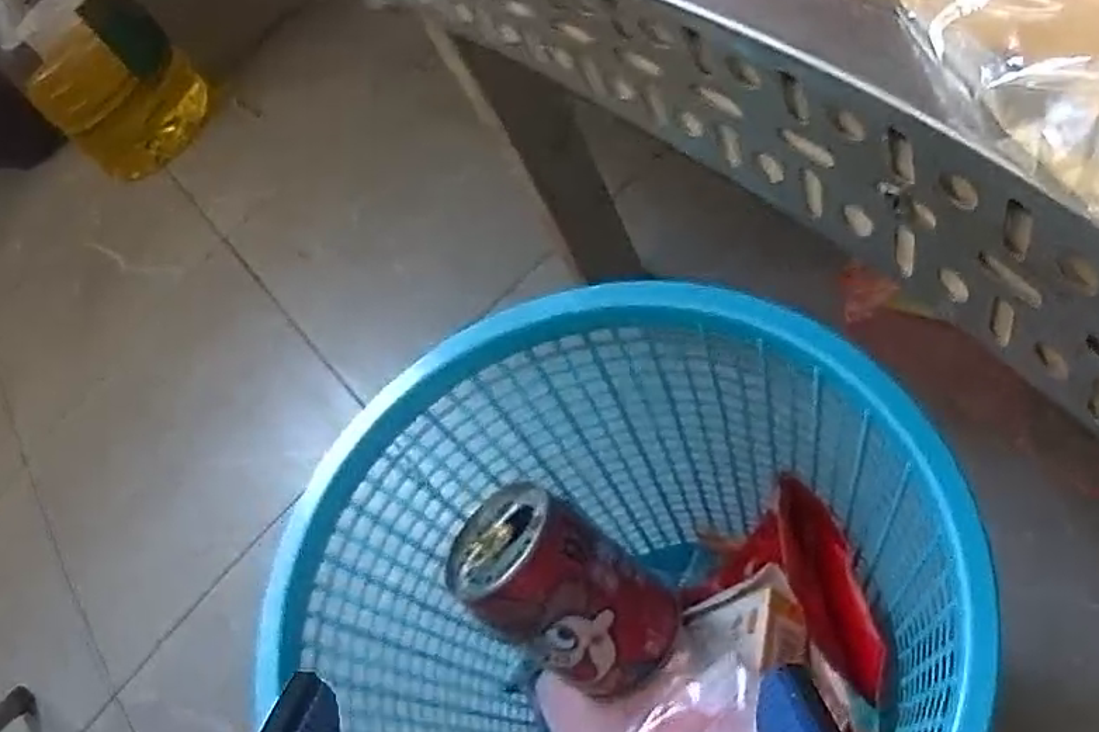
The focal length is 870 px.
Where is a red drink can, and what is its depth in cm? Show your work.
Location: (569, 603)
Edges: (468, 516), (657, 673)
Size in pixels = √((657 − 468)² + (673 − 516)²) = 246 px
True size ≈ 10.7 cm
Depth = focal length × true size / size in pixels = 870 × 10.7 / 246 = 37.8 cm
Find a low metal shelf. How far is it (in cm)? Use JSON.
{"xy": [810, 115], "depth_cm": 15.5}
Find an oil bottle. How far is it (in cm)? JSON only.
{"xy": [106, 73], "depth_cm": 76.2}
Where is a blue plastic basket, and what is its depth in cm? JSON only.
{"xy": [319, 523], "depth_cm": 33.3}
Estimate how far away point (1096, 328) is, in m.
0.129
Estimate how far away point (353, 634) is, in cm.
34.2
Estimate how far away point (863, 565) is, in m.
0.334
